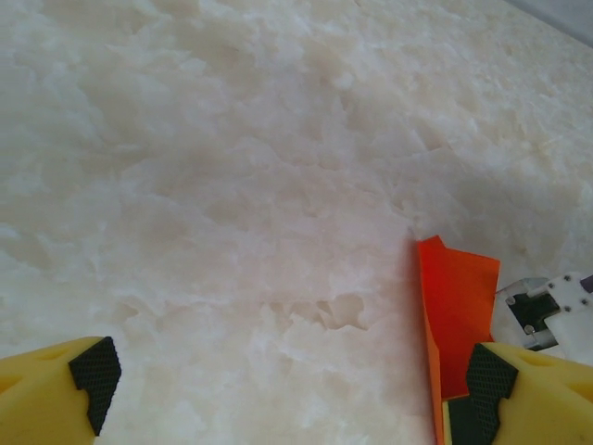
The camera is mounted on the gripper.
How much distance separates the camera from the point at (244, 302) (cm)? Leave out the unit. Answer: 24.8
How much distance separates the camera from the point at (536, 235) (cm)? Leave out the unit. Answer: 38.0
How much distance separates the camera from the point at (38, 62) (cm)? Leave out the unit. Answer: 23.7
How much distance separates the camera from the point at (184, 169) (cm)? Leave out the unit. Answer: 25.6
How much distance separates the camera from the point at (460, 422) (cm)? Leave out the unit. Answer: 23.7
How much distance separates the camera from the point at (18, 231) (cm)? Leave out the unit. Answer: 20.9
